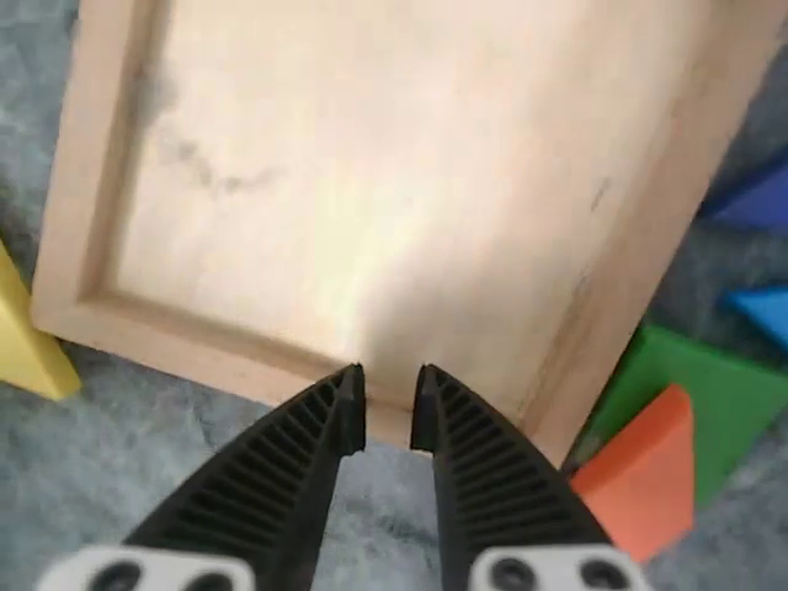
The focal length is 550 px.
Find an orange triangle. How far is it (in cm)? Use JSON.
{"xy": [634, 474], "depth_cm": 11.8}
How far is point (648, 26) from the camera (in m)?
0.109
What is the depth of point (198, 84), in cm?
11.2
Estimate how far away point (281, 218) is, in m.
0.119
